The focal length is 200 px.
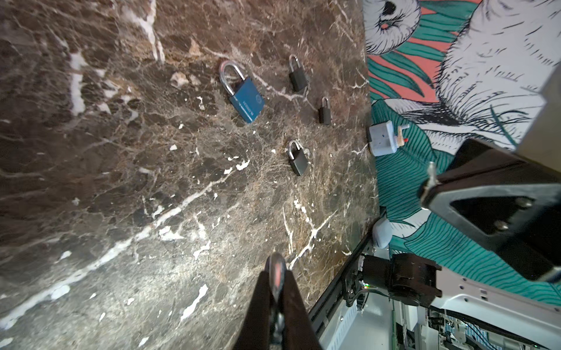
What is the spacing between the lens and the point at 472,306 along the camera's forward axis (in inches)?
13.25

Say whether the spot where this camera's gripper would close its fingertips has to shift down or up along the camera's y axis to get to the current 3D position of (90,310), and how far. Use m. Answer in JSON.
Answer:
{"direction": "down", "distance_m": 0.038}

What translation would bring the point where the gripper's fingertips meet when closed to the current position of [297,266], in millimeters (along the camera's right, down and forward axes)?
(35, 91, 211)

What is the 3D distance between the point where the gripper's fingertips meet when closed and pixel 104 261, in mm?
126

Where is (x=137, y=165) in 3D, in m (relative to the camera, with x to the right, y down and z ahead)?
(-0.107, -0.002, 0.154)

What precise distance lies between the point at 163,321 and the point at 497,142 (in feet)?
2.570

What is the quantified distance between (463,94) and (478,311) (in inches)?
19.66

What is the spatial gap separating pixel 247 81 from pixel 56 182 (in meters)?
0.177

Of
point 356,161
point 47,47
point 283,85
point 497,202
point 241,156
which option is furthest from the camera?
point 356,161

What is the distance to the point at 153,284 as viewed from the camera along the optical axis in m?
0.159

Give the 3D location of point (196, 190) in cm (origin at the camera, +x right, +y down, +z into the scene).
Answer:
(-7.5, 1.9, 18.9)

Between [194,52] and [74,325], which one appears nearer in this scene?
[74,325]

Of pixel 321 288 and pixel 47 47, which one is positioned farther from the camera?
pixel 321 288

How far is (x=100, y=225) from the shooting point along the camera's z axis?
13.6 cm

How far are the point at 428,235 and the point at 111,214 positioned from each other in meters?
0.825

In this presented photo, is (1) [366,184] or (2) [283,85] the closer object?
(2) [283,85]

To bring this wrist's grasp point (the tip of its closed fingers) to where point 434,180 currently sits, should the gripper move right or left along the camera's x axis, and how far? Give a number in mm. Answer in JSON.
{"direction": "right", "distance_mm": 118}

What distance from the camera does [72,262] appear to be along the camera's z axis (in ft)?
0.413

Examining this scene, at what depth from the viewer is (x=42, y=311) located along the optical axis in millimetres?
116

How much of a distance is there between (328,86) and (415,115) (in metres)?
0.394

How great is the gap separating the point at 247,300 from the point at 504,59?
76.6 centimetres

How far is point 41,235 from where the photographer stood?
0.116 m

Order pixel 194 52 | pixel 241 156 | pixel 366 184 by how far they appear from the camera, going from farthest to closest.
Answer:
pixel 366 184, pixel 241 156, pixel 194 52

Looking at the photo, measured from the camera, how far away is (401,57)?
62.0cm

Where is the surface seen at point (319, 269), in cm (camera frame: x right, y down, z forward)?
(8.1, 17.0, 35.6)

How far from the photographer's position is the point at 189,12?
0.189 metres

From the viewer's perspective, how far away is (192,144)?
187mm
